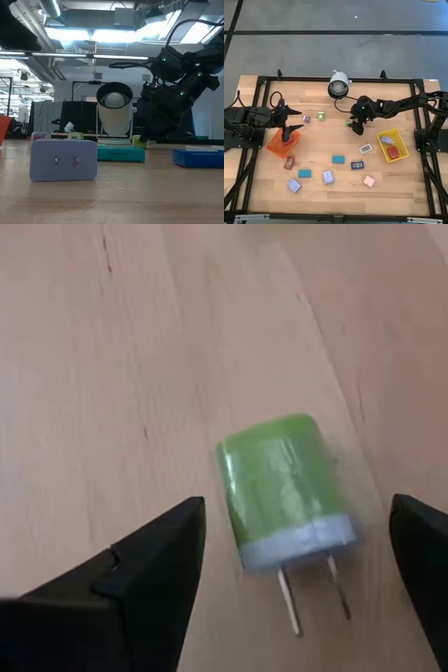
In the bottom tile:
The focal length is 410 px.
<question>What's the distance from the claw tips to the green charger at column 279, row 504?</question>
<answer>1.8cm</answer>
